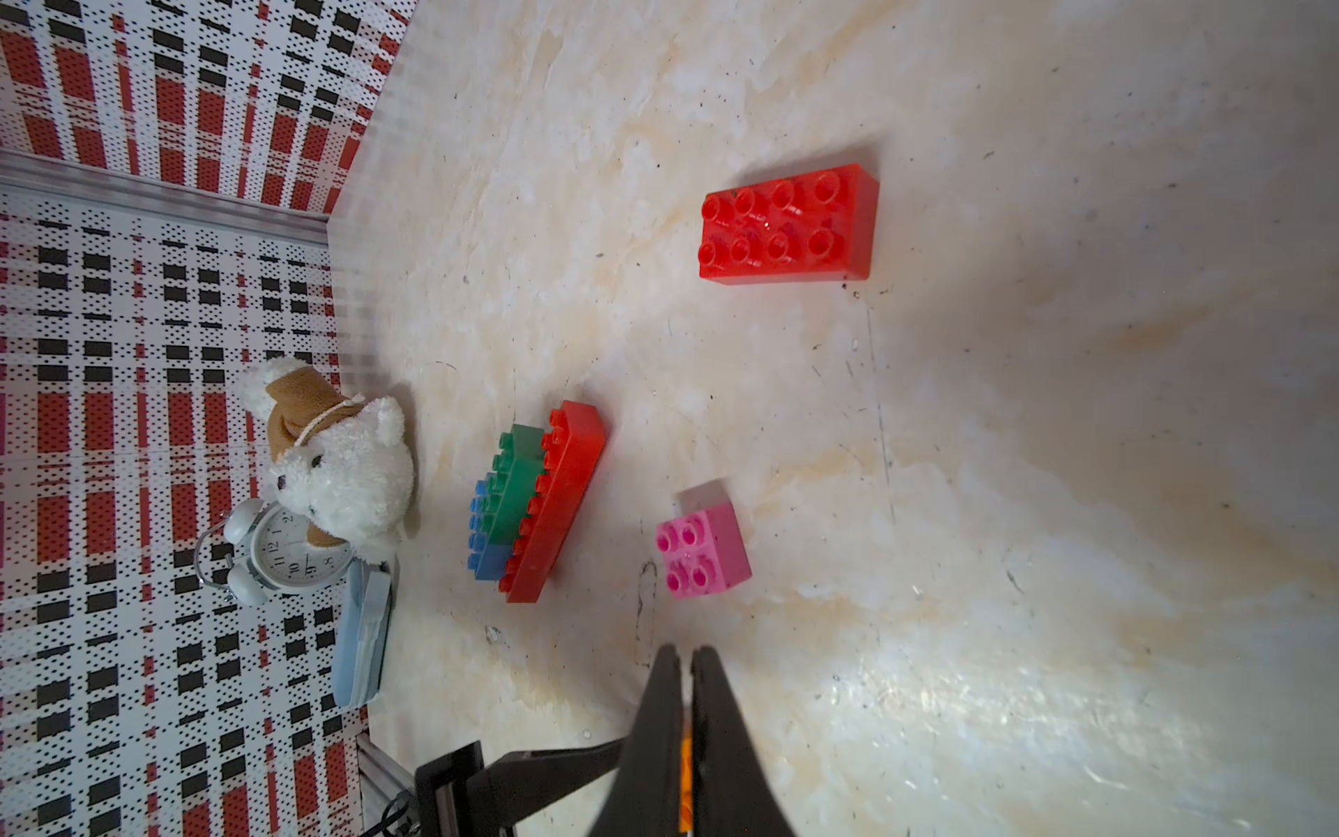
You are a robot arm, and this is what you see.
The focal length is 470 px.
### width of the pink square brick? Answer in a sentence.
The estimated width of the pink square brick is 36 mm.

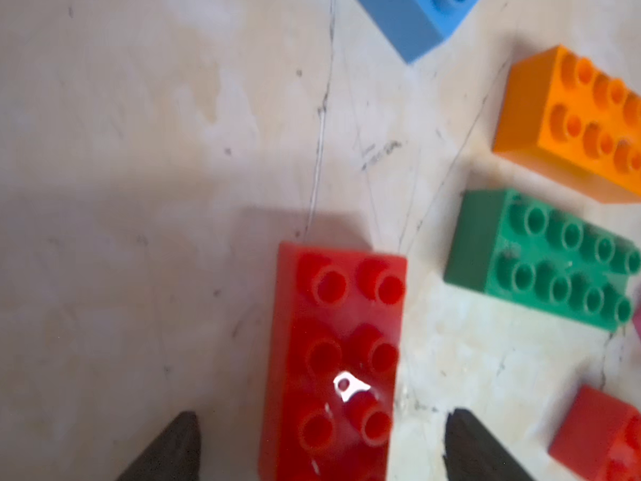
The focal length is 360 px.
### width of the green brick at <531, 255>? Answer in a sentence.
The estimated width of the green brick at <531, 255> is 30 mm.

